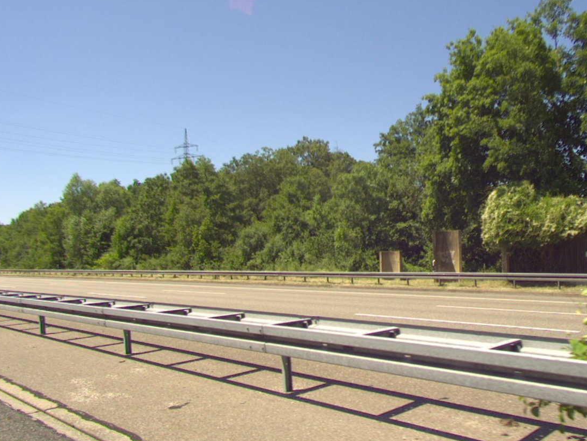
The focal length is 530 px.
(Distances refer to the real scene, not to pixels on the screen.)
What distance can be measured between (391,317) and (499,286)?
12.8m

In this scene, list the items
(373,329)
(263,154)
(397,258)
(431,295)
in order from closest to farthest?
(373,329), (431,295), (397,258), (263,154)

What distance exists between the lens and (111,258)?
58879mm

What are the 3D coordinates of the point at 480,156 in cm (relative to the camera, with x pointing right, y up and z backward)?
(973, 325, -2710)

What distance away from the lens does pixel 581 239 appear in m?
22.0

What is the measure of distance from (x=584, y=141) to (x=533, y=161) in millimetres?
2985

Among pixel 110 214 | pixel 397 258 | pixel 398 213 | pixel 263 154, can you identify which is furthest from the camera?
pixel 263 154

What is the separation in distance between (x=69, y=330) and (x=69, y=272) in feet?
174

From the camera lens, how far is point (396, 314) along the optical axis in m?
13.7

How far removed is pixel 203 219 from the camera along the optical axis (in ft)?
160

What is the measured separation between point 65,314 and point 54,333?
240 centimetres

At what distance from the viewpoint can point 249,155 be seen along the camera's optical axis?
75613 millimetres

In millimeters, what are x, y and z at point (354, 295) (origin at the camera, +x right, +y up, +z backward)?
(2700, -3193, -23298)

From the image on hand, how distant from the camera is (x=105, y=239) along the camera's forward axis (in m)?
63.4

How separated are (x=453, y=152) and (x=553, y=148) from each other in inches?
211

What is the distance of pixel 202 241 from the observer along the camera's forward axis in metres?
46.8

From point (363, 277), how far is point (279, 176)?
46.4 metres

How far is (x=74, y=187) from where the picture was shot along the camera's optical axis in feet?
221

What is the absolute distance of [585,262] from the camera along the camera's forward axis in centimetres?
2185

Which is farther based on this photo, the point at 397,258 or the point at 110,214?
the point at 110,214

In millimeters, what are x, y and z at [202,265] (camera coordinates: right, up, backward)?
(-7561, -3770, -46853)

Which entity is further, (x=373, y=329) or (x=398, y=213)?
(x=398, y=213)

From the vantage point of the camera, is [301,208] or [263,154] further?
[263,154]
